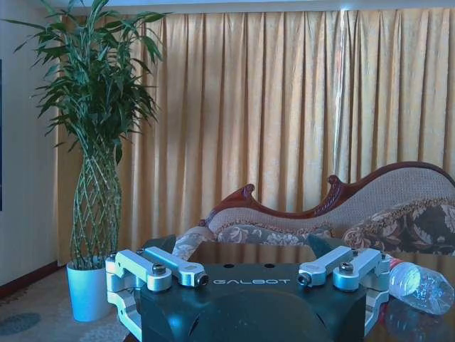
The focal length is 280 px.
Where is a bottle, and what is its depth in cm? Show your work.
Position in the image: (421, 287)
Edges: (413, 308), (429, 268)
Apparent size = sqrt((429 - 413)^2 + (308 - 268)^2) = 43 px
Physical size ≈ 6.3 cm
Depth = focal length * physical size / apparent size = 280 * 6.3 / 43 = 41.0 cm
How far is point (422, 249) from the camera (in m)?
1.518
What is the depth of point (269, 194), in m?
2.425
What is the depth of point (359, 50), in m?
2.366
